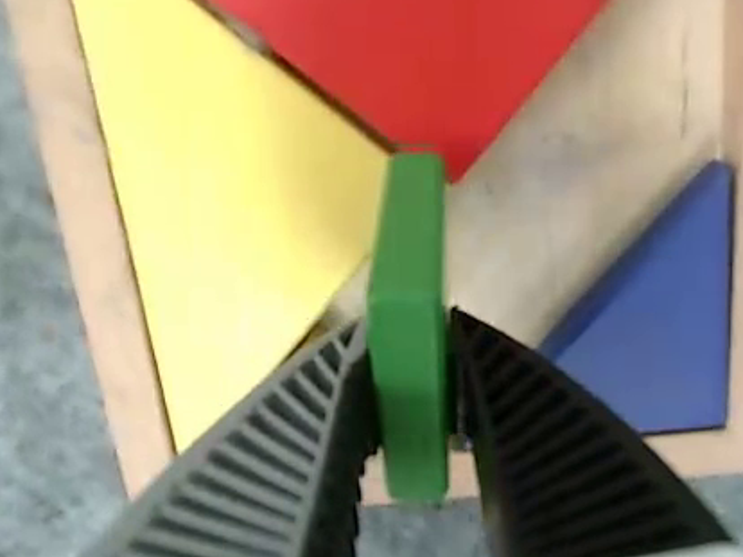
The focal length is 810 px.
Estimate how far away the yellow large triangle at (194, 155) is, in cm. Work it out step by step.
Actual span ≈ 3.9 cm
Edge pixels: (112, 175), (348, 120)
Span in pixels = √((348 - 112)² + (175 - 120)²) = 242 px
Depth = focal length × actual span / span in pixels = 810 × 3.9 / 242 = 13.1 cm
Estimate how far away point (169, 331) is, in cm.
13.8
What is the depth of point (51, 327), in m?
0.147
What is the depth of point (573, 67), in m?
0.135
